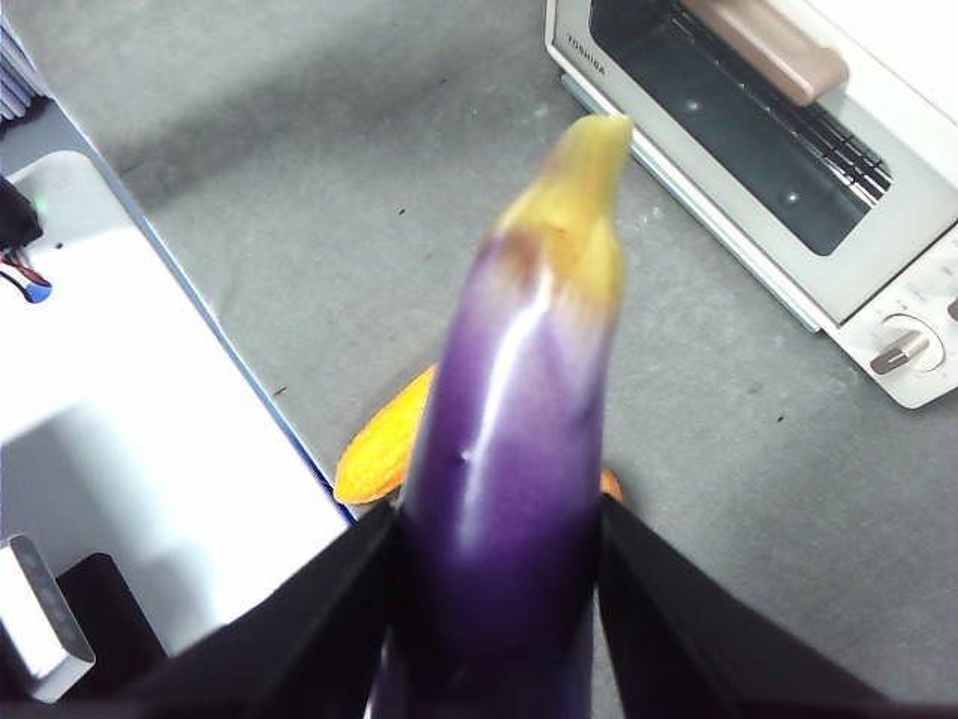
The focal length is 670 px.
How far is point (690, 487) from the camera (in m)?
0.427
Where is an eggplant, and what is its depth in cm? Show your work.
Position in the image: (490, 635)
Endpoints: (426, 411), (602, 425)
Size in pixels = √((602 - 426)² + (425 - 411)²) = 177 px
Real size ≈ 2.7 cm
Distance from the camera = focal length · real size / size in pixels = 670 · 2.7 / 177 = 10.2 cm
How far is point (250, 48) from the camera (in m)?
0.560
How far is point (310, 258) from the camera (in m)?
0.490
